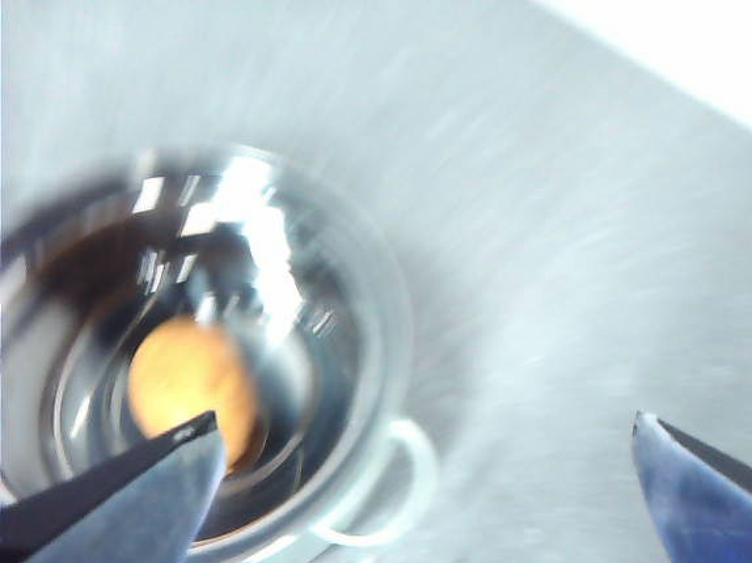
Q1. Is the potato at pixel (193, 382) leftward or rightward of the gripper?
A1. Left

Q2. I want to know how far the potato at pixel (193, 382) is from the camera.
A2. 328 mm

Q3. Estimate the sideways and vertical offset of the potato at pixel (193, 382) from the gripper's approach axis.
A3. 130 mm left, 83 mm down

